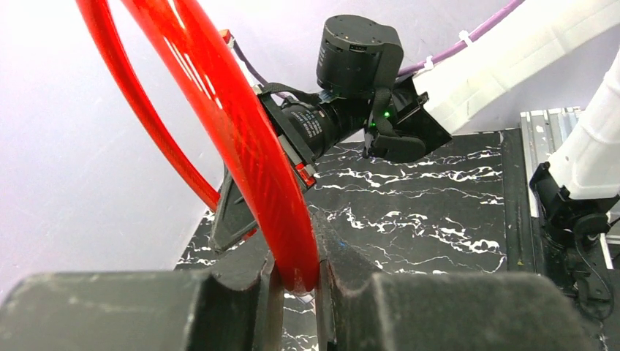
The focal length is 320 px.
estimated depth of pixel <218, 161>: 93 cm
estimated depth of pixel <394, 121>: 31 cm
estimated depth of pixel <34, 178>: 55 cm
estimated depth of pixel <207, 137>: 89 cm
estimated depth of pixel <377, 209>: 66 cm
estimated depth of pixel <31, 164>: 55 cm
